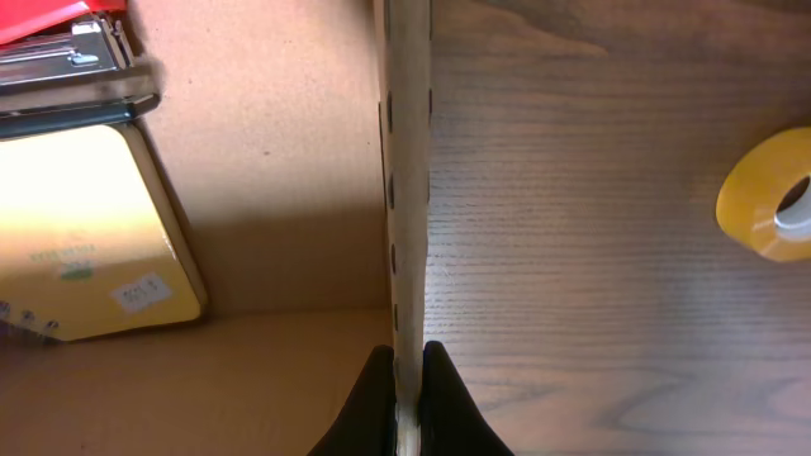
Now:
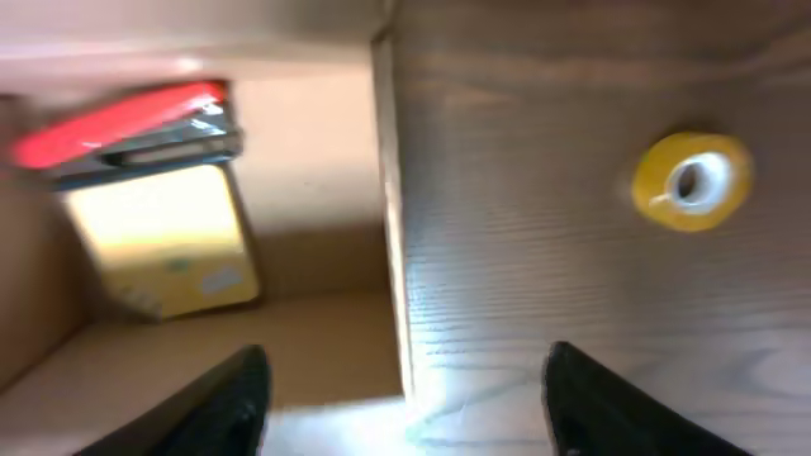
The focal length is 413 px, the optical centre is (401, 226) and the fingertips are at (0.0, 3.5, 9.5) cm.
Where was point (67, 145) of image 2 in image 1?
out of view
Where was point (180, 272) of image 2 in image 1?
[81, 280]
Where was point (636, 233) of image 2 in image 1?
[704, 249]
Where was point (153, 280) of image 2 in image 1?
[41, 291]
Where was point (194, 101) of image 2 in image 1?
[70, 13]
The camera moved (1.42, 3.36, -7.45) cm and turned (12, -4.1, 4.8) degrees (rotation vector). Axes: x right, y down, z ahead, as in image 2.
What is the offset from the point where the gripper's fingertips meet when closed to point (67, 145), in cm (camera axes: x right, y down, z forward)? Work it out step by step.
In image 1: out of view, so can't triangulate
Depth by eye ~ 19.7 cm
Right of the camera ~ -16.2 cm
Down from the camera ~ -3.9 cm
Offset = (right, down, depth) - fingertips = (-16.2, -3.9, 19.7) - (0.0, 3.5, 9.5) = (-16.2, -7.4, 10.2) cm
Between the fingers? no
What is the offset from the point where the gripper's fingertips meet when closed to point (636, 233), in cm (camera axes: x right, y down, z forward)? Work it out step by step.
In image 1: (704, 249)
Lens distortion: small
Without the rotation = (704, 249) rotated by (-12, 4.1, -4.8) degrees = (767, 313)
Disparity in x = 767 - 636 = 131 px
Pixels from centre = 767 - 401 = 366 px
Depth = (focal length * move right - pixels from centre * move ahead) / disparity = (413 * 1.42 - 366 * (-7.45)) / 131 = (586.46 - (-2726.7)) / 131 = 3313.16 / 131 = 25.3 cm
Right of the camera = (x - centre x) * depth / focal length = (636 - 401) * 25.3 / 413 = 14.4 cm
Down from the camera = (y - centre y) * depth / focal length = (233 - 226) * 25.3 / 413 = 0.4 cm
Offset = (right, down, depth) - fingertips = (14.4, 0.4, 25.3) - (0.0, 3.5, 9.5) = (14.4, -3.1, 15.8) cm
Between the fingers? no
